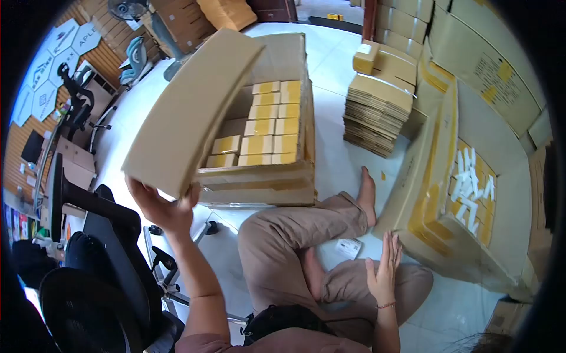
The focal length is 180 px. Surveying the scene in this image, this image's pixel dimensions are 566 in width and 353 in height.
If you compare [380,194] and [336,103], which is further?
[336,103]

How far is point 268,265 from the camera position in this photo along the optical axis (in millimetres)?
477

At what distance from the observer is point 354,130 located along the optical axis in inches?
24.58

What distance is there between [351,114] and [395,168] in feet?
0.989

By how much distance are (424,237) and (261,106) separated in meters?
0.617

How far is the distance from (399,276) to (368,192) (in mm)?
315

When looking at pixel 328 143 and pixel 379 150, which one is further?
pixel 328 143

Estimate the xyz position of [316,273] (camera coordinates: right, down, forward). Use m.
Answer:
(0.118, 0.286, 0.540)

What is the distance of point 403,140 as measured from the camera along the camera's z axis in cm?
66.8

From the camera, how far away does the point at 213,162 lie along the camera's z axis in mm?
562

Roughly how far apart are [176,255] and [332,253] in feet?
1.657

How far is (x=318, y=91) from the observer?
79.8 centimetres

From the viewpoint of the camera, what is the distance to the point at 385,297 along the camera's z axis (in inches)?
12.46

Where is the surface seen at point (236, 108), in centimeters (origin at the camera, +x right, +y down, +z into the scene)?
(-21.2, -37.9, 80.7)

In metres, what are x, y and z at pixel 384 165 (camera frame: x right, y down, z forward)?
(0.426, -0.088, 0.653)

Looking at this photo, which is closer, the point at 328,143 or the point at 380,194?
the point at 380,194

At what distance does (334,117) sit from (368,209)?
0.439 metres

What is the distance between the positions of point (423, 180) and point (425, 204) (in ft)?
0.312

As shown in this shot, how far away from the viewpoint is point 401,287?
0.402m

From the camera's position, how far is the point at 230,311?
0.542 meters

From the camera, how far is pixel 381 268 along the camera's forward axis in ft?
1.131
